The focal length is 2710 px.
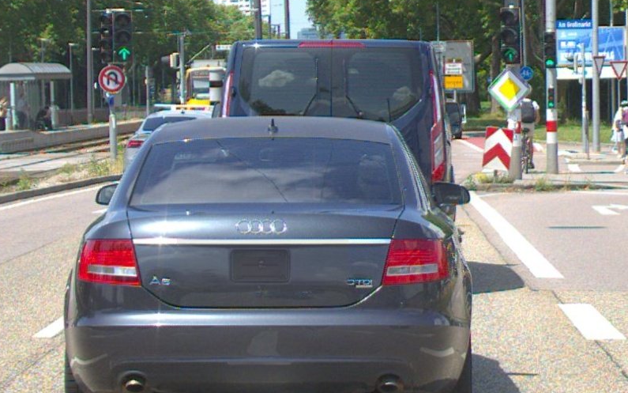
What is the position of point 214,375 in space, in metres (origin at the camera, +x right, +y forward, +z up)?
(-0.42, 11.45, -0.75)

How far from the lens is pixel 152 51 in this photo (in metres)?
59.5

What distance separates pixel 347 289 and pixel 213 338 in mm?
598

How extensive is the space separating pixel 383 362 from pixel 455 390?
375mm

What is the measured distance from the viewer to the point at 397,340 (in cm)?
1144

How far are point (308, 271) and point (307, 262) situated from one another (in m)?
0.04

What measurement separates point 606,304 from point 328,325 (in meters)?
8.65

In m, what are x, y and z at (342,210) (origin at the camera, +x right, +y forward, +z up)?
(0.12, 11.54, -0.06)

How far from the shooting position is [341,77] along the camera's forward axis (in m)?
20.9

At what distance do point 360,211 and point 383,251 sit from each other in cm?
21

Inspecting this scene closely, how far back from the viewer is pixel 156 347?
1149 cm

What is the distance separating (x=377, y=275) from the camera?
1148 cm

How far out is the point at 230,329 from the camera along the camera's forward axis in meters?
11.4

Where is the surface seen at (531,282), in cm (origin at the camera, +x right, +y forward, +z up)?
(182, 2270, -72)

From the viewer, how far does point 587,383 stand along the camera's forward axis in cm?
1452

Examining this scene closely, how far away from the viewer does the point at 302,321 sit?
11.4m

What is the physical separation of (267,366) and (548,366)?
4438mm

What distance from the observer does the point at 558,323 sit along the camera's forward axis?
1839 cm
